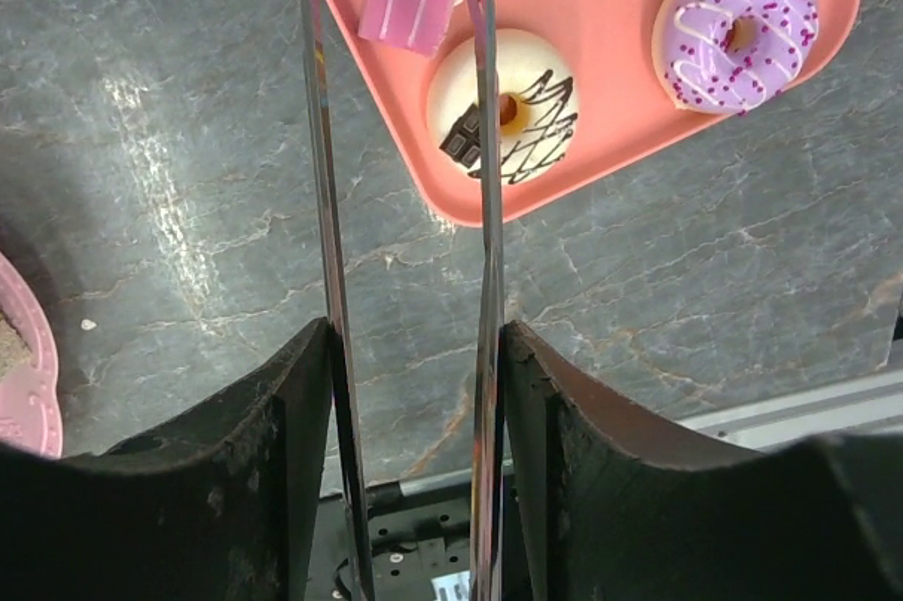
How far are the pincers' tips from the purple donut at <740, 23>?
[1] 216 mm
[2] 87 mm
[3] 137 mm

1

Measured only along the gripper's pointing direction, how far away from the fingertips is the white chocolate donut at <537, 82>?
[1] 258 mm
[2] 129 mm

2

